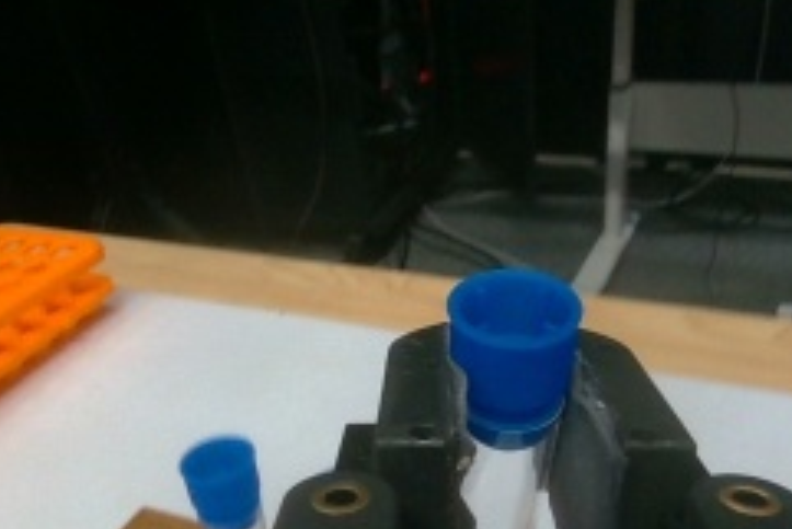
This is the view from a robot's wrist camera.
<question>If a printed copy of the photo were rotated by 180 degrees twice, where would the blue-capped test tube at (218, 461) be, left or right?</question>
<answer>left</answer>
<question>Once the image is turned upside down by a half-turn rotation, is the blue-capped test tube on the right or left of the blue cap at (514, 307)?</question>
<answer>right</answer>
